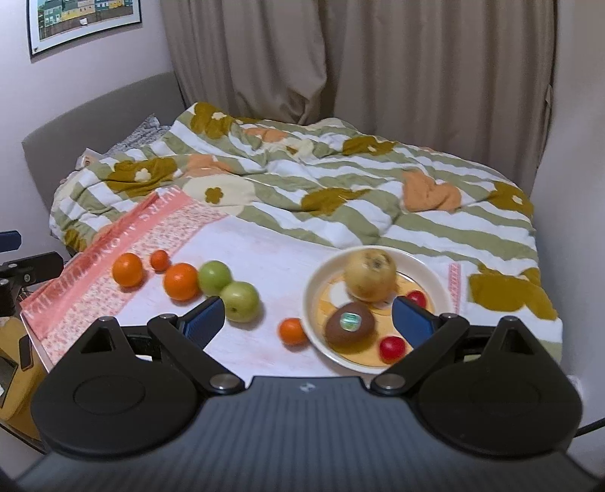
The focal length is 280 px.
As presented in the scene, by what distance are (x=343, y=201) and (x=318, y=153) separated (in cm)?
40.0

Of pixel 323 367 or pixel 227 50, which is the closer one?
pixel 323 367

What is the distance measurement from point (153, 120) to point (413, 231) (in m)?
1.536

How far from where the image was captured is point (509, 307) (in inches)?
17.14

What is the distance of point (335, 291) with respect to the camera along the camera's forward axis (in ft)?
1.280

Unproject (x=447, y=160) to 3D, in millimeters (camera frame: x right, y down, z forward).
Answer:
(629, -322, 1117)

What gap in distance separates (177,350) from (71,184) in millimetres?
1299

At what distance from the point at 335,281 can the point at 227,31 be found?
151.0 cm

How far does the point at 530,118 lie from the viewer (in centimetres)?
92.5

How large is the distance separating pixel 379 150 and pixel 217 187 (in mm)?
708

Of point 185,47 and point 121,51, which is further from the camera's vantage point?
point 185,47

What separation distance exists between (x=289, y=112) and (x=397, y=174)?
0.792 m

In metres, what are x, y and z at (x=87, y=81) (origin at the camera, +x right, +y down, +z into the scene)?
(-1.175, -0.815, 1.010)

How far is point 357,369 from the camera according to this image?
0.272m

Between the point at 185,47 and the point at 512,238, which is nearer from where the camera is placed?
the point at 512,238

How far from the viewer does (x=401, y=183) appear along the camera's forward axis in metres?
0.863

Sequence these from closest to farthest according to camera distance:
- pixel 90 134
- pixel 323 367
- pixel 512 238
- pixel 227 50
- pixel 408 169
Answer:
pixel 323 367, pixel 512 238, pixel 408 169, pixel 90 134, pixel 227 50

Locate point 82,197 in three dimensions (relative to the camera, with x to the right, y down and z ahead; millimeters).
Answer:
(-924, -144, 893)

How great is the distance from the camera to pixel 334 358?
282mm

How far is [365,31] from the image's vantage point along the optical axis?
106.6 centimetres

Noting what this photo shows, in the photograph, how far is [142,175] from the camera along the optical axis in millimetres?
1041

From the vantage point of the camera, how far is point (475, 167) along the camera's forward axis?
1.087 meters

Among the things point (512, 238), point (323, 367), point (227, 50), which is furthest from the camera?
point (227, 50)
